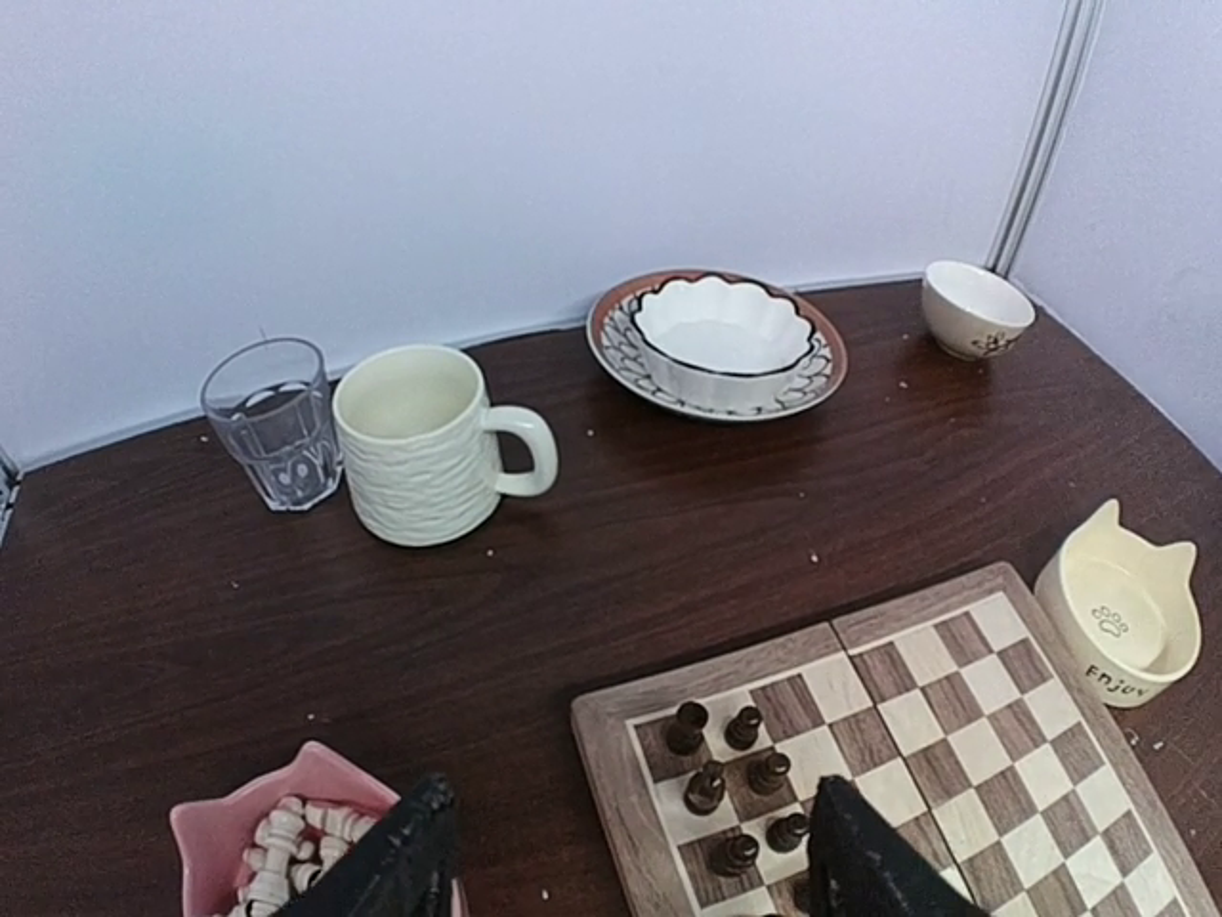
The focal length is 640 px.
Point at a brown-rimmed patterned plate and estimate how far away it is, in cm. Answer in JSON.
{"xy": [613, 335], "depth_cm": 48.7}
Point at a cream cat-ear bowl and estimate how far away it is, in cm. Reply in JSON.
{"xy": [1117, 593], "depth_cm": 36.4}
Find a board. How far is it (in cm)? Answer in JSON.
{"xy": [940, 696], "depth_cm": 29.8}
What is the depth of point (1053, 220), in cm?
67.0
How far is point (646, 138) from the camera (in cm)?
48.7
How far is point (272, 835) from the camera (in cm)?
22.2
